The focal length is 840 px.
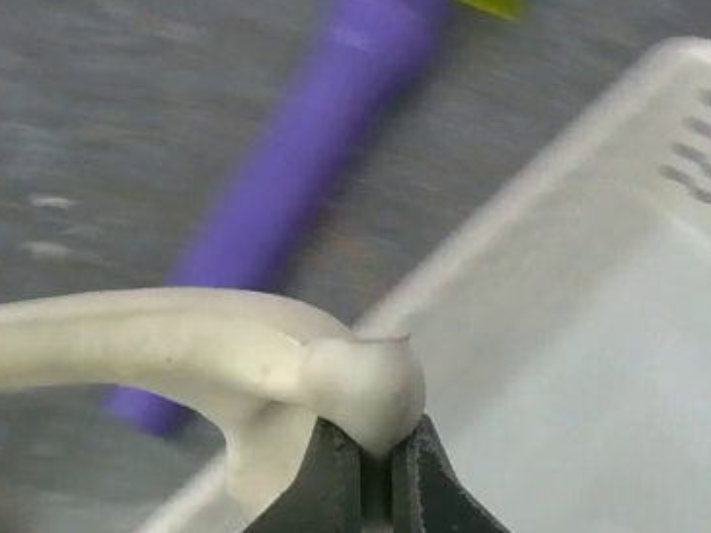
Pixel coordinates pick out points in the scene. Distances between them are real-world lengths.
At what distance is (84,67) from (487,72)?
0.631ft

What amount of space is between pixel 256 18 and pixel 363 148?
0.093 metres

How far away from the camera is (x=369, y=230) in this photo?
0.368 meters

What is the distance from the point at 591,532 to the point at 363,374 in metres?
0.219

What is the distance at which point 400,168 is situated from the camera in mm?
380

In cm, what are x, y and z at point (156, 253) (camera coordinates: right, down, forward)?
(-8.5, -0.5, 37.0)

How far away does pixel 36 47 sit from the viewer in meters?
0.424

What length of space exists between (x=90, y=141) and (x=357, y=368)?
310mm

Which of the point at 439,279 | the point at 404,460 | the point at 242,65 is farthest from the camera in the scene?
the point at 242,65

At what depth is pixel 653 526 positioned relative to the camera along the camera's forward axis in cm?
30.3

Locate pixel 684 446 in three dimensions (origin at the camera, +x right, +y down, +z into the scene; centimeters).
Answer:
(12.8, 7.0, 31.5)

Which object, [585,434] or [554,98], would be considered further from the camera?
[554,98]

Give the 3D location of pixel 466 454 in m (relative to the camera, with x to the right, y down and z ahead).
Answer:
(0.043, 0.073, 0.320)

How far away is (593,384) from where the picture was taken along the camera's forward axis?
0.329m

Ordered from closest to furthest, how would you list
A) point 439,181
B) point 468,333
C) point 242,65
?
1. point 468,333
2. point 439,181
3. point 242,65

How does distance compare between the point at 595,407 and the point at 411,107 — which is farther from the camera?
the point at 411,107

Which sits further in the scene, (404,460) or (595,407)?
(595,407)

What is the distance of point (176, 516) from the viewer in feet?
0.772

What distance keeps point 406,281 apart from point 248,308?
224mm

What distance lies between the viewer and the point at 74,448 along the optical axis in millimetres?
335

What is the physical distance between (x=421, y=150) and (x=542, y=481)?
157mm

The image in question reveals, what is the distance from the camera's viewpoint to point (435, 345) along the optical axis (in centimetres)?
28.7

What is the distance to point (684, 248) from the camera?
0.351 m
